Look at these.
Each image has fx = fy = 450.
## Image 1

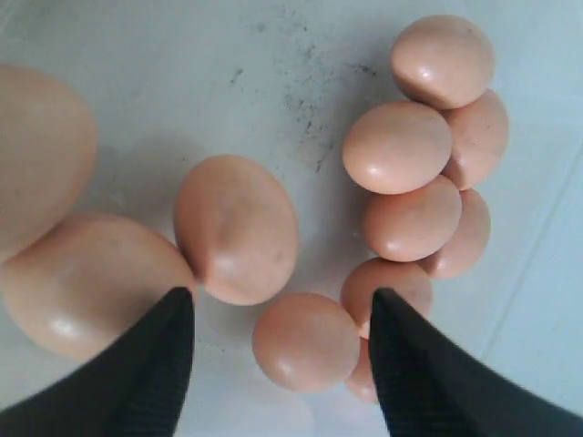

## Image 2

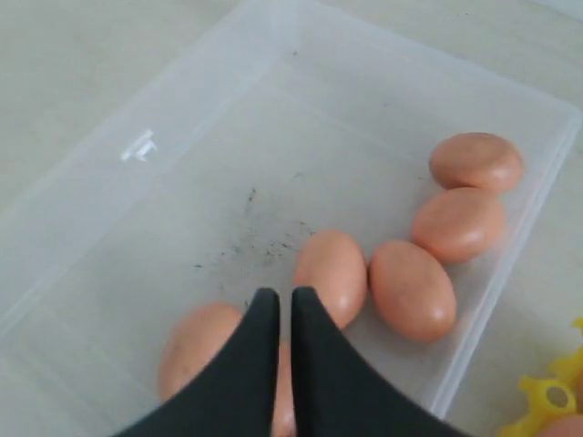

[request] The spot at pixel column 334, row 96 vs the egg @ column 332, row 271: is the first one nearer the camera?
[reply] No.
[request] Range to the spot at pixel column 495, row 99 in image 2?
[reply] Its depth is about 14.5 inches.
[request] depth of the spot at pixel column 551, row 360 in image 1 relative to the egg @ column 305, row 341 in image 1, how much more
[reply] Something like 10.1 inches.
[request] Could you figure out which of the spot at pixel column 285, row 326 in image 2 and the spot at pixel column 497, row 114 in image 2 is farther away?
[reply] The farther one is the spot at pixel column 497, row 114 in image 2.
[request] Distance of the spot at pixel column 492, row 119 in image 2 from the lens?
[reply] Approximately 14.0 inches.
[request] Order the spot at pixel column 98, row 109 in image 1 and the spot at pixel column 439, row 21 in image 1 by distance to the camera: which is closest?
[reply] The spot at pixel column 98, row 109 in image 1 is closer.
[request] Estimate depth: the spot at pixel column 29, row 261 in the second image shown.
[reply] Estimated at 11.7 inches.
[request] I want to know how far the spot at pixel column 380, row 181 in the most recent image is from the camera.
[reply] It's about 12.8 inches away.
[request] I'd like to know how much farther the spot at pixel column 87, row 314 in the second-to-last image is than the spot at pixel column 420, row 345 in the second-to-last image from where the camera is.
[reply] The spot at pixel column 87, row 314 in the second-to-last image is farther by 1.3 inches.
